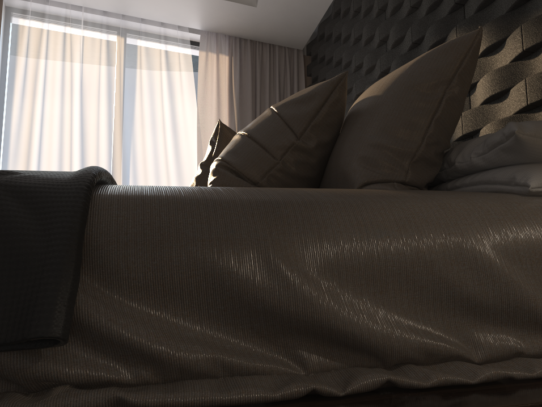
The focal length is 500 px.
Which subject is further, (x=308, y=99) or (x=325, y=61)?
(x=325, y=61)

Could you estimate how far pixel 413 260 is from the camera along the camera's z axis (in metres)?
0.80

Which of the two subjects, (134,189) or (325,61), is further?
(325,61)

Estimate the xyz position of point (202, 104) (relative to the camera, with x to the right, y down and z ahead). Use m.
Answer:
(-0.57, -0.84, 4.27)

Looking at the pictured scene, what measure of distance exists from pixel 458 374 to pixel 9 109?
3850 mm

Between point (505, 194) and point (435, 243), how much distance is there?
11.9 inches

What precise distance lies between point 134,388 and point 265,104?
156 inches

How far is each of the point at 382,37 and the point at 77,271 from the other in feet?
8.61

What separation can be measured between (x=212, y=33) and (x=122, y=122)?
1122 millimetres

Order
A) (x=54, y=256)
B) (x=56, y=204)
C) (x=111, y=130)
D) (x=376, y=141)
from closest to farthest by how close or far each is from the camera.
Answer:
1. (x=54, y=256)
2. (x=56, y=204)
3. (x=376, y=141)
4. (x=111, y=130)

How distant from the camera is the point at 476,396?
0.67 m

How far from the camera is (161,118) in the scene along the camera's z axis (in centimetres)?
414

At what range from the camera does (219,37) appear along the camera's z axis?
4395 millimetres

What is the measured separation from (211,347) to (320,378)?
166mm

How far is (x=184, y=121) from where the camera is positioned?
4223 millimetres

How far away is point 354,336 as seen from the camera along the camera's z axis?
29.1 inches

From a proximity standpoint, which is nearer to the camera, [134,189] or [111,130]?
[134,189]

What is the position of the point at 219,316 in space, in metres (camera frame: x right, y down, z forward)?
(-0.08, 0.17, 0.75)

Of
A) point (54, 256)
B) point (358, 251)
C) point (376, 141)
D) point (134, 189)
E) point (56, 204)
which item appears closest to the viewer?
point (54, 256)

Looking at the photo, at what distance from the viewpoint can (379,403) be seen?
0.66m

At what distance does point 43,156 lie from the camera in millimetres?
3799

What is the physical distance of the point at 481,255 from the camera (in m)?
0.82

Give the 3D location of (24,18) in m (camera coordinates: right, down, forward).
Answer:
(-1.82, -1.38, 3.91)
